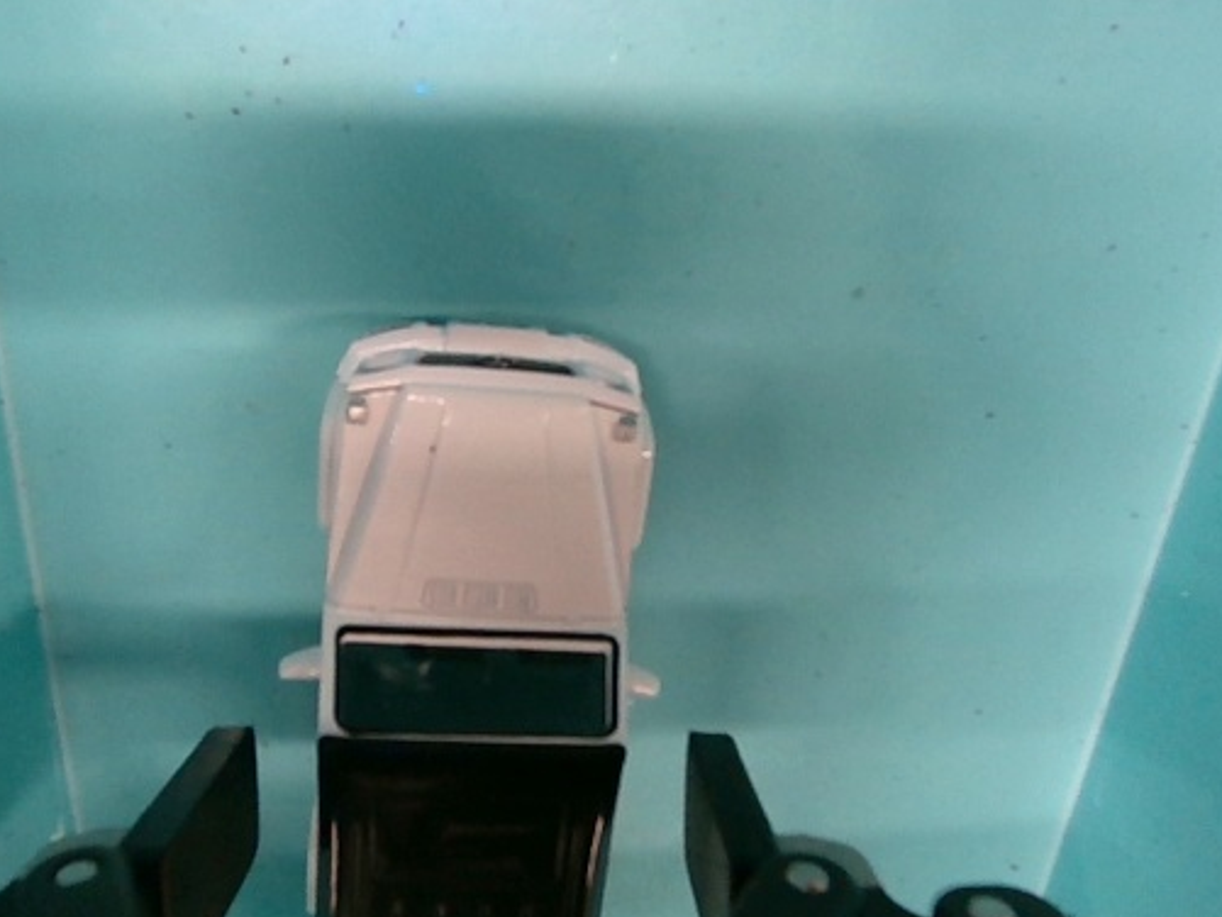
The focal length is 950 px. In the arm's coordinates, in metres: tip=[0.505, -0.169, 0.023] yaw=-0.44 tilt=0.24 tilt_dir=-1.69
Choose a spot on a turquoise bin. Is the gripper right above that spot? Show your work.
Turquoise bin: at (911, 145)
Going straight down, the gripper lands at: (477, 774)
Offset right in the image ≈ 0.075 m
Offset up in the image ≈ 0.104 m
Image right, in the arm's axes = (cos(yaw), sin(yaw)) = (cos(-0.44), sin(-0.44)) = (0.905, -0.426)
Image up, in the arm's axes = (-sin(yaw), cos(yaw)) = (0.426, 0.905)
Move = offset right · image right + offset up · image up = 0.075 · (0.905, -0.426) + 0.104 · (0.426, 0.905) = (0.112, 0.062) m
New position = tip + move = (0.505, -0.169) + (0.112, 0.062) = (0.617, -0.107) m
Distance to move = √(0.112² + 0.062²) = 0.128 m
Lined up (within 0.02 m)? 0.128 ≥ 0.02, so no
